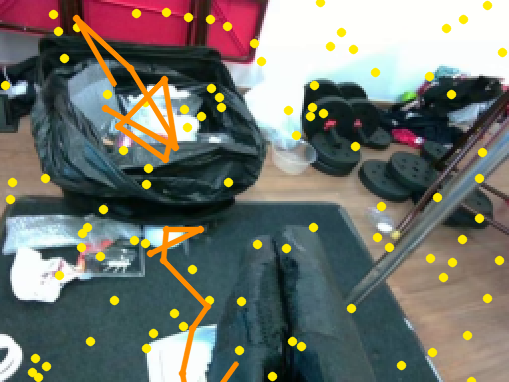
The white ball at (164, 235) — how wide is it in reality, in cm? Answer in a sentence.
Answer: The white ball at (164, 235) is approximately 5.0 centimeters in width.
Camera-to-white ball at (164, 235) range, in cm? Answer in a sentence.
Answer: In this image, the depth of the white ball at (164, 235) is roughly 71.2 centimeters.
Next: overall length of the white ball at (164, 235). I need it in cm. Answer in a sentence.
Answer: The span of the white ball at (164, 235) along its longest direction is 8.8 centimeters.
